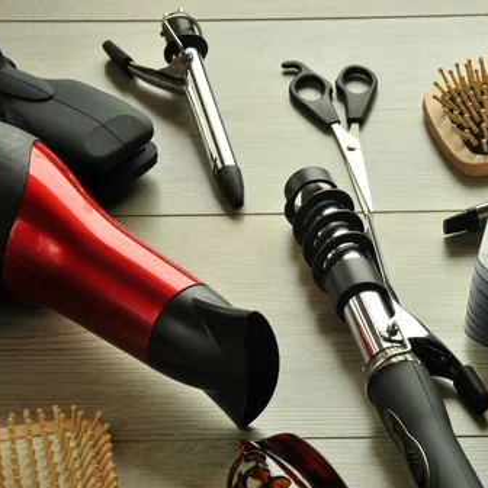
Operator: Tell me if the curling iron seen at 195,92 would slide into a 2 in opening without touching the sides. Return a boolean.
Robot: True
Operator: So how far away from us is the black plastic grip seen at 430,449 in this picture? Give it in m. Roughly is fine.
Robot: Approx. 0.99 m.
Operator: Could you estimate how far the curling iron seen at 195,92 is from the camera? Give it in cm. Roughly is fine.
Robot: Approx. 122 cm.
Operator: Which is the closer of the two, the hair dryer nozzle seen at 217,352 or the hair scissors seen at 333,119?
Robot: The hair dryer nozzle.
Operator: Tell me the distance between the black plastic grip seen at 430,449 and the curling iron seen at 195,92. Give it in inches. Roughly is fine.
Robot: Approx. 14 in.
